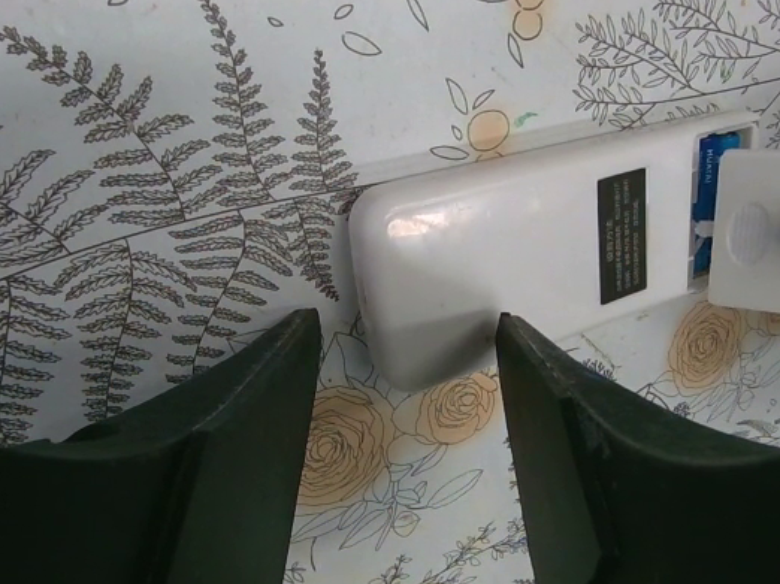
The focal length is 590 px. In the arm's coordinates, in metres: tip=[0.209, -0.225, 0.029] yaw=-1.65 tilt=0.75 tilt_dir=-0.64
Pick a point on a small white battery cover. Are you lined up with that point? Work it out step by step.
Small white battery cover: pixel (774, 194)
Going straight down, the gripper lands at: (407, 327)
Gap right in the image ≈ 0.096 m
Gap up in the image ≈ 0.032 m
Image right, in the arm's axes = (cos(yaw), sin(yaw)) = (cos(-1.65), sin(-1.65)) = (-0.079, -0.997)
Image up, in the arm's axes = (-sin(yaw), cos(yaw)) = (0.997, -0.079)
Move = gap right * image right + gap up * image up = 0.096 * (-0.079, -0.997) + 0.032 * (0.997, -0.079) = (0.024, -0.098) m
Goal = tip + move = (0.209, -0.225) + (0.024, -0.098) = (0.233, -0.323) m
Length of the move = sqrt(0.024^2 + (-0.098)^2) = 0.101 m
Lined up (within 0.02 m)? 0.101 >= 0.02, so no
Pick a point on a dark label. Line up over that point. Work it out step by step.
Dark label: pixel (622, 194)
Going straight down, the gripper lands at: (407, 327)
Gap right in the image ≈ 0.060 m
Gap up in the image ≈ 0.031 m
Image right, in the arm's axes = (cos(yaw), sin(yaw)) = (cos(-1.65), sin(-1.65)) = (-0.079, -0.997)
Image up, in the arm's axes = (-sin(yaw), cos(yaw)) = (0.997, -0.079)
Move = gap right * image right + gap up * image up = 0.060 * (-0.079, -0.997) + 0.031 * (0.997, -0.079) = (0.026, -0.062) m
Goal = tip + move = (0.209, -0.225) + (0.026, -0.062) = (0.235, -0.287) m
Length of the move = sqrt(0.026^2 + (-0.062)^2) = 0.067 m
Already lined up (within 0.02 m)? 0.067 >= 0.02, so no
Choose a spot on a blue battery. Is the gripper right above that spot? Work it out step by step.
Blue battery: pixel (715, 145)
Going straight down, the gripper lands at: (407, 327)
Gap right in the image ≈ 0.099 m
Gap up in the image ≈ 0.043 m
Image right, in the arm's axes = (cos(yaw), sin(yaw)) = (cos(-1.65), sin(-1.65)) = (-0.079, -0.997)
Image up, in the arm's axes = (-sin(yaw), cos(yaw)) = (0.997, -0.079)
Move = gap right * image right + gap up * image up = 0.099 * (-0.079, -0.997) + 0.043 * (0.997, -0.079) = (0.035, -0.102) m
Goal = tip + move = (0.209, -0.225) + (0.035, -0.102) = (0.244, -0.327) m
Length of the move = sqrt(0.035^2 + (-0.102)^2) = 0.108 m
Lined up (within 0.02 m)? 0.108 >= 0.02, so no
